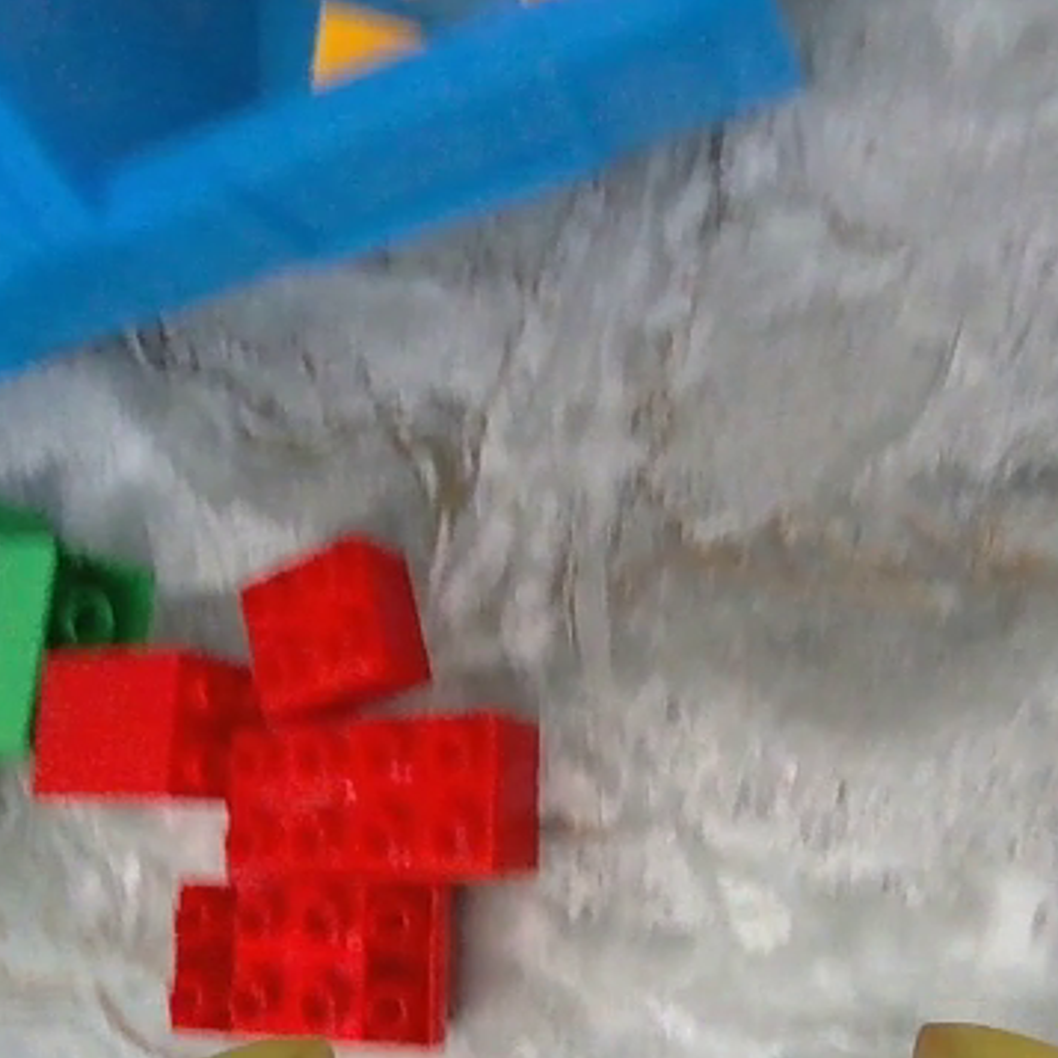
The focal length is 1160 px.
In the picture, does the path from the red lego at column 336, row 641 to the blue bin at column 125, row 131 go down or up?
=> up
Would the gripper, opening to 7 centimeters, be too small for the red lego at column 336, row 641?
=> no
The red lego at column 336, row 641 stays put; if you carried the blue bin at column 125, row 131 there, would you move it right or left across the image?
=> right
